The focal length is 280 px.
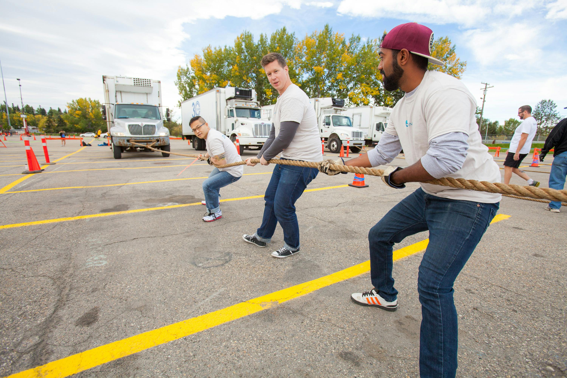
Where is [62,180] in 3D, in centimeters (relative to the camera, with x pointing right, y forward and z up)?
(-566, 720, 21)

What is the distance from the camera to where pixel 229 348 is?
6.03 ft

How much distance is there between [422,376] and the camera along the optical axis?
1462 mm

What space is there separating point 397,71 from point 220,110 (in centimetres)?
1473

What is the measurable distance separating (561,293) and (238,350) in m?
2.84

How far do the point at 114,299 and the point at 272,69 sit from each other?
2.56 m

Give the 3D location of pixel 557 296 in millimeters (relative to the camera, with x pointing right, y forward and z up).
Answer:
(2382, 2439, -931)

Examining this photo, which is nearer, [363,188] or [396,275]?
[396,275]

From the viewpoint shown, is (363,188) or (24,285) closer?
(24,285)

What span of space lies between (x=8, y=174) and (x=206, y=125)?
7.47 metres

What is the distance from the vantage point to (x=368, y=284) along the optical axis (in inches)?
102

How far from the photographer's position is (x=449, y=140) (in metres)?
1.33

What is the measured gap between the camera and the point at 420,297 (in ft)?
4.86

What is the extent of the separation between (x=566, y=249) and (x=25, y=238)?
670cm

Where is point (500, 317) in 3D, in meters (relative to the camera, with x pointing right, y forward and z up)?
(1.67, 2.16, -0.99)

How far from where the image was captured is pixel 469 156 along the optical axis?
1.50 m

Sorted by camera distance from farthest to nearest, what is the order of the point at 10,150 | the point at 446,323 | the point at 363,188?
1. the point at 10,150
2. the point at 363,188
3. the point at 446,323

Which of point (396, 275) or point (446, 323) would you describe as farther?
point (396, 275)

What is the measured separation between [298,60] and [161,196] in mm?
31225

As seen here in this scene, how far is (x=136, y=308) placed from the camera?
2.22 metres

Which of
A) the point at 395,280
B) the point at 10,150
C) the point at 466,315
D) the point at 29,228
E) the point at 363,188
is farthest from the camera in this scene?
the point at 10,150

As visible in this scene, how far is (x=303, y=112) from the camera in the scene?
281cm

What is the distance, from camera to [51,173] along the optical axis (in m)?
8.31
